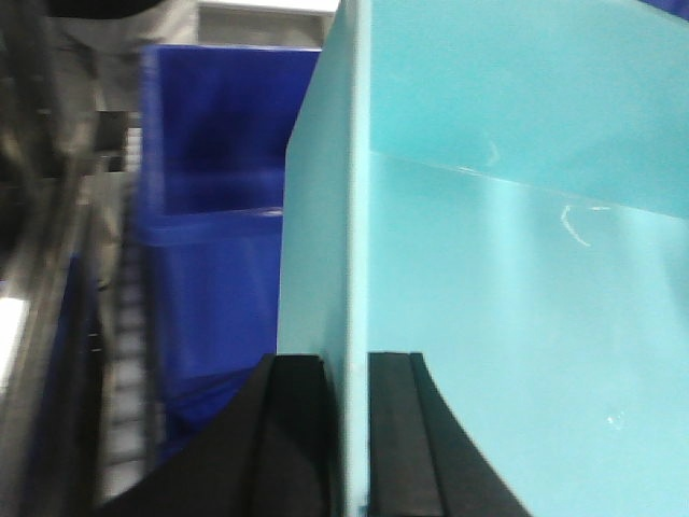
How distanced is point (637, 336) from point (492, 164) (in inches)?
4.20

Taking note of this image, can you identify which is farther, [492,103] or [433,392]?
[492,103]

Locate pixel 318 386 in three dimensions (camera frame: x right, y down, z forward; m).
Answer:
(-0.003, 0.030, 0.106)

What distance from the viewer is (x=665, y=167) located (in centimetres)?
27.7

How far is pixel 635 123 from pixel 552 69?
6.2 cm

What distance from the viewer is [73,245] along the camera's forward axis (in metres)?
0.586

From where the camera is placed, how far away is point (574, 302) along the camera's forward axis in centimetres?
24.7

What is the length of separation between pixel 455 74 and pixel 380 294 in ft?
0.304

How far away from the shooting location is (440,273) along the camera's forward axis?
218 millimetres

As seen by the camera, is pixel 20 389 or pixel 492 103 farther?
pixel 20 389

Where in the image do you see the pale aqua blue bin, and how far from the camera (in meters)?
[505, 269], 0.237 meters

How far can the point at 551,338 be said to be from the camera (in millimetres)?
232

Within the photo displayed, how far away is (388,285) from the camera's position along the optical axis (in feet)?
0.686

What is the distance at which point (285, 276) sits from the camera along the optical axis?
209 mm

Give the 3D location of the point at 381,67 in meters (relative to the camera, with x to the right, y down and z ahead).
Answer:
(0.020, -0.067, 0.211)

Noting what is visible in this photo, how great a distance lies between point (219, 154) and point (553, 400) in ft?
2.119

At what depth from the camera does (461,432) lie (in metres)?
0.089

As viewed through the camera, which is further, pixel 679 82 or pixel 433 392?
pixel 679 82
